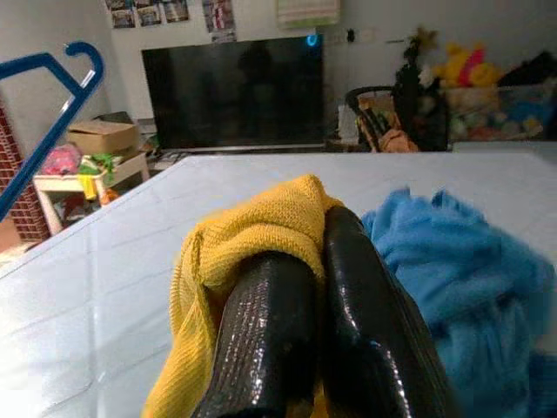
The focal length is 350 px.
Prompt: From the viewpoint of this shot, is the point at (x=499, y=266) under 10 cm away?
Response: no

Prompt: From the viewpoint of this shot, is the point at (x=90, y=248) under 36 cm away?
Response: no

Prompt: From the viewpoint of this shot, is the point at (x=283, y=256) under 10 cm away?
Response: yes

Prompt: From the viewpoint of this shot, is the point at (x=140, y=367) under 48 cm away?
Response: yes

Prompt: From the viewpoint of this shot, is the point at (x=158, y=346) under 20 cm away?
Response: no

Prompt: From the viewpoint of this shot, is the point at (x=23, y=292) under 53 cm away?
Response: yes

